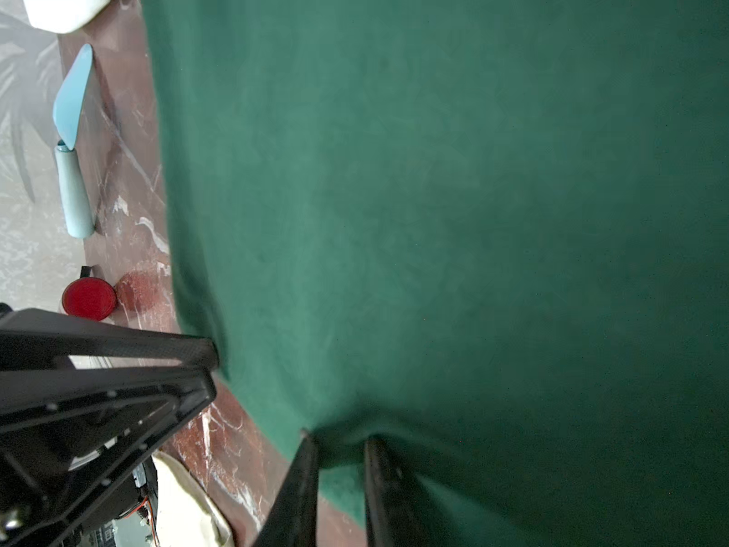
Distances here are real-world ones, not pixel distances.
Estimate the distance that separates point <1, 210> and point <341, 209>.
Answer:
About 61.5 centimeters, straight-line.
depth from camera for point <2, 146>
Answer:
I'd say 37.8 centimeters.
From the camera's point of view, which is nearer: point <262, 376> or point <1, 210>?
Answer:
Point <262, 376>.
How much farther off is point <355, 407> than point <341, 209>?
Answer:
2.2 centimeters behind.
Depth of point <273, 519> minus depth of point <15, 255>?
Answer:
Roughly -35.6 centimeters.
